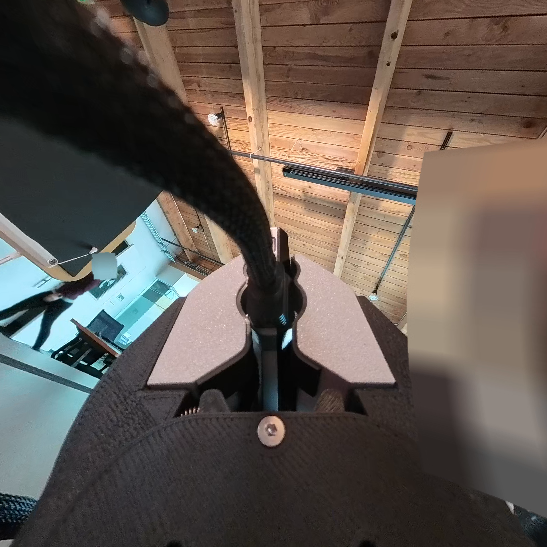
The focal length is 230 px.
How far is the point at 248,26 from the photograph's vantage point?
198.3cm

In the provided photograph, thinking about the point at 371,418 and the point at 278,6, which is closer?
the point at 371,418

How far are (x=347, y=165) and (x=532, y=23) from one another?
1431 millimetres

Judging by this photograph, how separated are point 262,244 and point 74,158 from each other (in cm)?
58.2

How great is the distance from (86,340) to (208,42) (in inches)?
130.51

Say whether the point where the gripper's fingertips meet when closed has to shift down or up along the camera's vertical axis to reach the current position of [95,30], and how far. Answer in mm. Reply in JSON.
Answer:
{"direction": "up", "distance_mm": 27}

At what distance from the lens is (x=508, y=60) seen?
1554 mm

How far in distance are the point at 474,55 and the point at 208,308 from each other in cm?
260.0

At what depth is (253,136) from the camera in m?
2.602

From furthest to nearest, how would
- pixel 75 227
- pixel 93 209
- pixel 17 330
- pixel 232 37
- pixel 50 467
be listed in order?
pixel 17 330, pixel 232 37, pixel 93 209, pixel 75 227, pixel 50 467

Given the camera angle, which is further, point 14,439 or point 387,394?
point 14,439

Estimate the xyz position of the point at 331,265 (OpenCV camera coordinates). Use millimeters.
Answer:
(972, -140, 3828)

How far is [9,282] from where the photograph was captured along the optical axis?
3.529 m

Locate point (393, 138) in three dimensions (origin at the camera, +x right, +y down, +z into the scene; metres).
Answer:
(1.140, -1.284, 2.188)

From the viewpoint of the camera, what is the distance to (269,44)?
215.5 cm

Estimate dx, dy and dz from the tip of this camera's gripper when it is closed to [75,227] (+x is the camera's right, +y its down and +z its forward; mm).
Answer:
(-399, -84, 320)

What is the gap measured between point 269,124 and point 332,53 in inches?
36.26

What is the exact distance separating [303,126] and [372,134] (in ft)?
2.759

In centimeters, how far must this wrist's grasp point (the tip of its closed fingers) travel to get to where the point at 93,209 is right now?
53.8

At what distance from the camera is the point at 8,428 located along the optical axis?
0.240 metres

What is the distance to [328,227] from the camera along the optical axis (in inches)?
131.43

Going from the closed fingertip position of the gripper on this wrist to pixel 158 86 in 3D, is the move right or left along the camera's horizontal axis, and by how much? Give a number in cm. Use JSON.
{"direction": "left", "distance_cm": 1.8}

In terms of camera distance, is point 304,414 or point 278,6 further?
point 278,6

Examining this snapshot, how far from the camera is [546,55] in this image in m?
1.472

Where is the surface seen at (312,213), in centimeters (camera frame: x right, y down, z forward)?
(56.1, -86.3, 328.8)

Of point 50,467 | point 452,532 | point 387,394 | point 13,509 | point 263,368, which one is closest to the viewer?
point 452,532

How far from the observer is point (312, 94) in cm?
226.5
